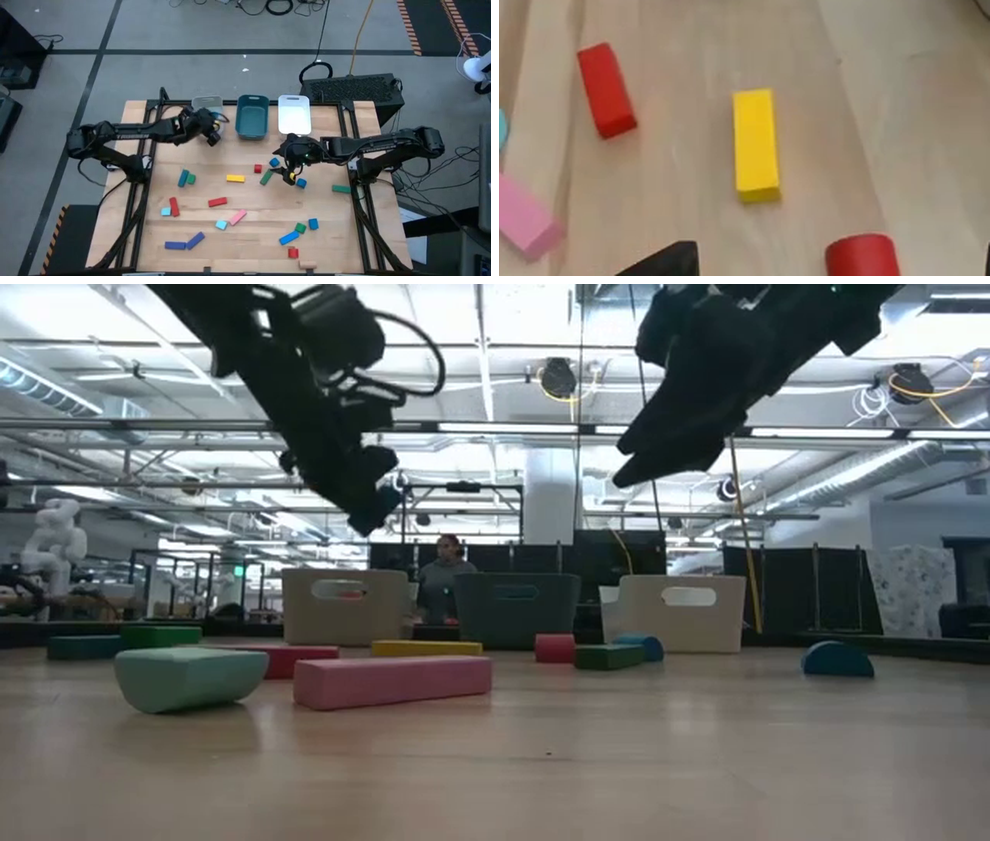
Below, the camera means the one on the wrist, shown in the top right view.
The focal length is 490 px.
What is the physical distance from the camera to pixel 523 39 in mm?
408

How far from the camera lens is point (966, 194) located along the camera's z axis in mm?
266

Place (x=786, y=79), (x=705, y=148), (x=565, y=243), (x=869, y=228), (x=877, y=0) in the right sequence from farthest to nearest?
(x=877, y=0) → (x=786, y=79) → (x=705, y=148) → (x=565, y=243) → (x=869, y=228)

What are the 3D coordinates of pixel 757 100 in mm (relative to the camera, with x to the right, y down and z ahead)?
(10, -23, 313)

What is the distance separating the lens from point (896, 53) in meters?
0.338

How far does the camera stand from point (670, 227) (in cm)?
28.7

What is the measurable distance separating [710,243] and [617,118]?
4.23 inches

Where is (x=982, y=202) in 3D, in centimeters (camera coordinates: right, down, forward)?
(13.6, 3.6, 26.1)

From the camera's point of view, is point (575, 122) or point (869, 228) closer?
point (869, 228)

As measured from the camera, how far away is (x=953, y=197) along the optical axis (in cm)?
26.6

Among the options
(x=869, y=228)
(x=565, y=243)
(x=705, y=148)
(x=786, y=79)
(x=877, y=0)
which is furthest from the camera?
(x=877, y=0)

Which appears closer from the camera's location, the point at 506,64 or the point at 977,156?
the point at 977,156

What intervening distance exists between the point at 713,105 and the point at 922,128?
14.0 centimetres

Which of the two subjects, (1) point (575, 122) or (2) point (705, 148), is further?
(1) point (575, 122)

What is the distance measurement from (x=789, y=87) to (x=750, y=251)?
4.78 inches

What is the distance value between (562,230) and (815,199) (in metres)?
0.154

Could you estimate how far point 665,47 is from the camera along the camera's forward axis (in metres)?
0.377

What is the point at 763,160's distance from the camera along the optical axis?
0.286 m

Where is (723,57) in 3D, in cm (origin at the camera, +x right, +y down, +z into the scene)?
(-1.4, -5.8, 36.2)

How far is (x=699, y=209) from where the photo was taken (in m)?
0.291

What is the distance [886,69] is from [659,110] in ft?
0.522

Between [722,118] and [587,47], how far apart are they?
13.4 centimetres

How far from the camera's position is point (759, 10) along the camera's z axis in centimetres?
38.5
